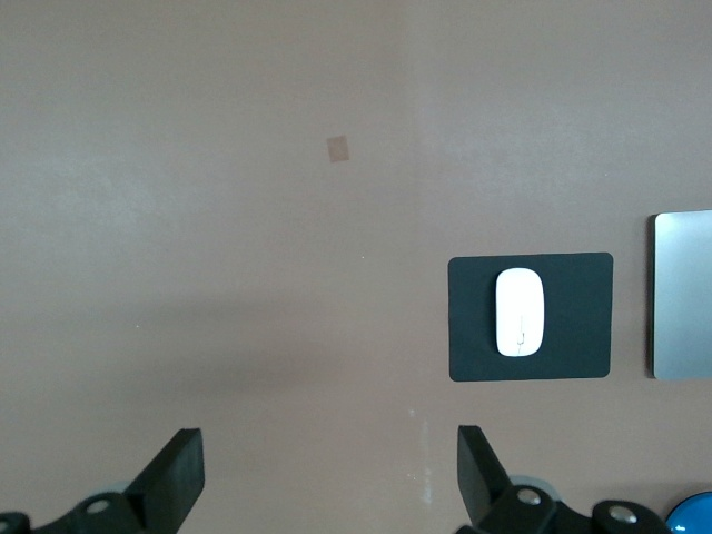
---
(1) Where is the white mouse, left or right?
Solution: Right
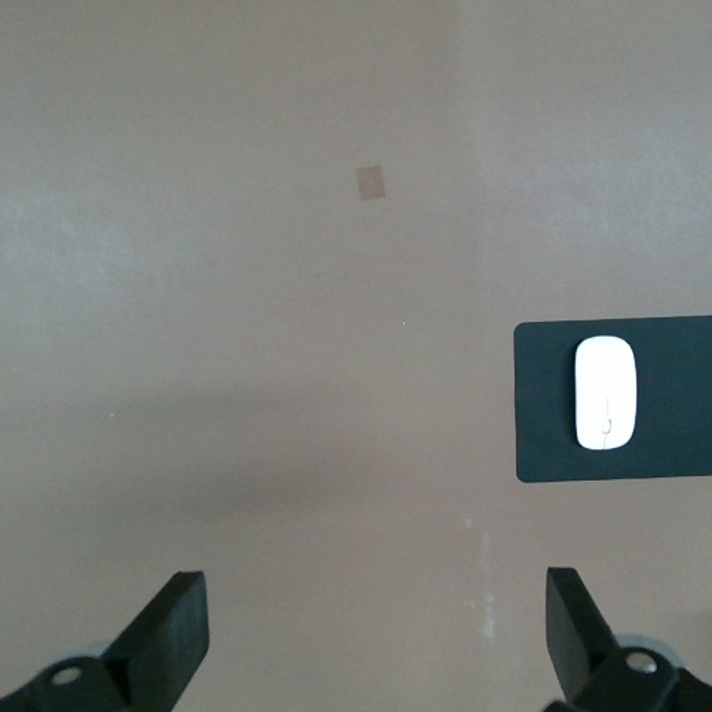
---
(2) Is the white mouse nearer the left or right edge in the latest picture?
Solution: Right
